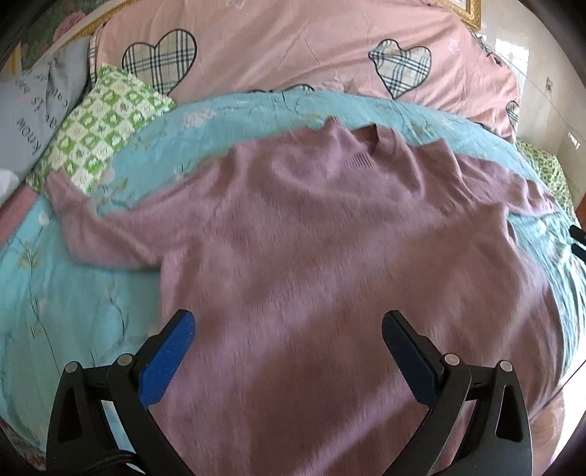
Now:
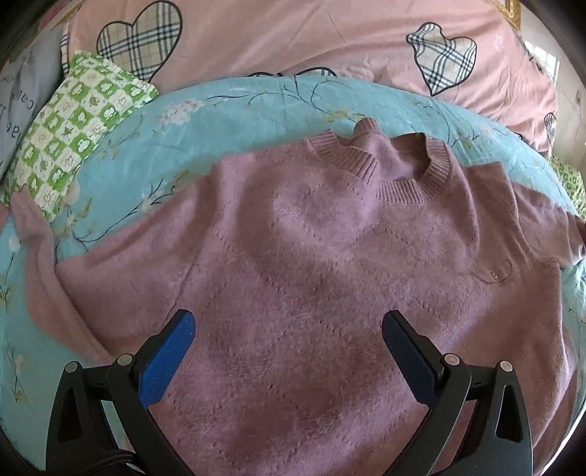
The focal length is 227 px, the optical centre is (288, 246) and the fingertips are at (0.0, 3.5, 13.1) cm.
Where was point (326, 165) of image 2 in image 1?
[304, 145]
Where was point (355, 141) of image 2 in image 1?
[323, 130]
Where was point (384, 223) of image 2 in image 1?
[345, 177]
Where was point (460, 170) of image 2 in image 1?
[406, 146]
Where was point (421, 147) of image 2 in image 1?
[373, 133]
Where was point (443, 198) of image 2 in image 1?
[391, 164]
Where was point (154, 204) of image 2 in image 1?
[185, 176]
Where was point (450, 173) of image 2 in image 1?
[395, 146]
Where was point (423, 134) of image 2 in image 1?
[375, 124]
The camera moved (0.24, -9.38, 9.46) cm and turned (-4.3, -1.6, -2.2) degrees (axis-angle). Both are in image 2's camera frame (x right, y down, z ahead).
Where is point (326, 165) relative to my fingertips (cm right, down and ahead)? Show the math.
Same point in image 1: (304, 145)
Lens distortion: too large to triangulate
Estimated depth ≈ 20.6 cm
Right of the camera ≈ 3.6 cm
Down from the camera ≈ -7.8 cm
From the fingertips = (right, down, depth) − fingertips = (3.6, -7.8, 20.6) − (0.0, 3.5, 13.1) = (3.6, -11.3, 7.5) cm
Between the fingers? no
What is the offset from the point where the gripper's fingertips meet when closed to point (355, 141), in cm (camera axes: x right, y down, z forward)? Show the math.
Same point in image 1: (323, 130)
Lens distortion: too large to triangulate
Estimated depth ≈ 21.0 cm
Right of the camera ≈ 6.9 cm
Down from the camera ≈ -10.9 cm
From the fingertips = (right, down, depth) − fingertips = (6.9, -10.9, 21.0) − (0.0, 3.5, 13.1) = (6.9, -14.4, 7.9) cm
Between the fingers? no
